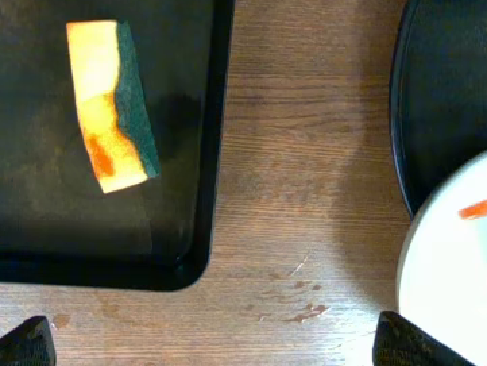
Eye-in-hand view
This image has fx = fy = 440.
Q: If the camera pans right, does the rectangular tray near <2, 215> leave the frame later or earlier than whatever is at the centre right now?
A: earlier
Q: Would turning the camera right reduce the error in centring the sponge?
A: no
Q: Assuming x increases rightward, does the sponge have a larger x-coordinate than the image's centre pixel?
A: no
